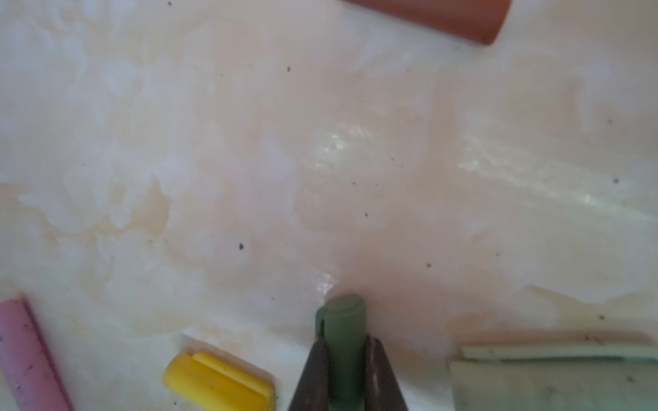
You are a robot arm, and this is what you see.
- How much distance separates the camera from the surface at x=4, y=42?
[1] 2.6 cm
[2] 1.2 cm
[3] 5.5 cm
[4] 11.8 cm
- [4] 11.8 cm
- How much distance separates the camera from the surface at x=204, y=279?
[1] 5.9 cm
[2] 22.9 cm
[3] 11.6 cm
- [3] 11.6 cm
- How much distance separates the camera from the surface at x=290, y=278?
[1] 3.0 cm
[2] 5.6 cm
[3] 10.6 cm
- [3] 10.6 cm
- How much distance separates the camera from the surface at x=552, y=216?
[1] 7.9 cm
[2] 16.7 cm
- [1] 7.9 cm
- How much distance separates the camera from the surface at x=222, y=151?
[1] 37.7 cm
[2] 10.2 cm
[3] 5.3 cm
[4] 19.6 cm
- [2] 10.2 cm
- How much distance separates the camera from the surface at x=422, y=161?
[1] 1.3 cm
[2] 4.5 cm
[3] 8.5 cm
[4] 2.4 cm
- [3] 8.5 cm
